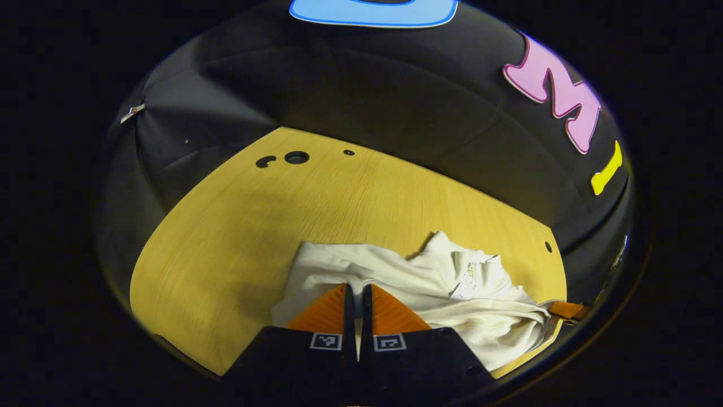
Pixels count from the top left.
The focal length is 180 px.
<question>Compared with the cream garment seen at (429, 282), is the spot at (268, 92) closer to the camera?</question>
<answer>Nope</answer>
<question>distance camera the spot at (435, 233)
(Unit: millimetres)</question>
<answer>318 millimetres</answer>
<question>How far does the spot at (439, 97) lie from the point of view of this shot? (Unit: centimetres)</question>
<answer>24.8 centimetres</answer>
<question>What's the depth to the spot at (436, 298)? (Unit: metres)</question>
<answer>0.200 metres</answer>
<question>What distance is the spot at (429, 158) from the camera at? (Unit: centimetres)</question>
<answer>40.4 centimetres</answer>
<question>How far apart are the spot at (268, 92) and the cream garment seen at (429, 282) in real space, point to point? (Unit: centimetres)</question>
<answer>54.9 centimetres</answer>
